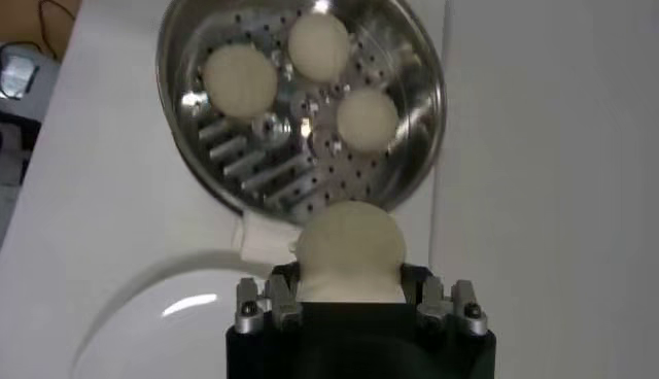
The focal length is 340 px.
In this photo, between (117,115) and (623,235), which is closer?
(117,115)

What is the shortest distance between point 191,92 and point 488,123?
0.574m

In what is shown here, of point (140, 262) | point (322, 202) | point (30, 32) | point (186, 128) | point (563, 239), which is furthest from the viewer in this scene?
point (30, 32)

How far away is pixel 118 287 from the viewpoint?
0.437 m

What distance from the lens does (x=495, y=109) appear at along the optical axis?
27.59 inches

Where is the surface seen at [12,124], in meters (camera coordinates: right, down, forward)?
(-0.786, -0.170, 0.832)

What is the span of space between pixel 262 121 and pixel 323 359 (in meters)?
0.301

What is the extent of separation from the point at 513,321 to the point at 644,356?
0.353 metres

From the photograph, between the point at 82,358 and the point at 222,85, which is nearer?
the point at 222,85

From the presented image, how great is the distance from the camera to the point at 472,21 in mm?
712

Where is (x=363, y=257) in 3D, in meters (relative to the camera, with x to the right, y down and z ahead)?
(0.020, 0.042, 0.222)

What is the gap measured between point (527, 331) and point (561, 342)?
87 mm

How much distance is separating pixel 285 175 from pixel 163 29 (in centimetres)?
17.7

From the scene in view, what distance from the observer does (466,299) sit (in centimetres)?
16.3

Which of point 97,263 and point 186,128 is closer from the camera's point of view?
point 186,128

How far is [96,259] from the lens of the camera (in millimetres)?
433

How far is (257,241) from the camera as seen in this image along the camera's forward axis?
315mm

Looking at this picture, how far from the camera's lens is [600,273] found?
2.368ft

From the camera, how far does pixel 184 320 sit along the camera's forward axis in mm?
448

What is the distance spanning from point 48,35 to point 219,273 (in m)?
1.158

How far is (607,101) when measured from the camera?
2.682ft

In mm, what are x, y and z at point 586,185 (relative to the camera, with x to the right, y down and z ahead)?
(562, -17, 752)

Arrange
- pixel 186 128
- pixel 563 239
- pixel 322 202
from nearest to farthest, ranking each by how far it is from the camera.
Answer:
pixel 186 128, pixel 322 202, pixel 563 239
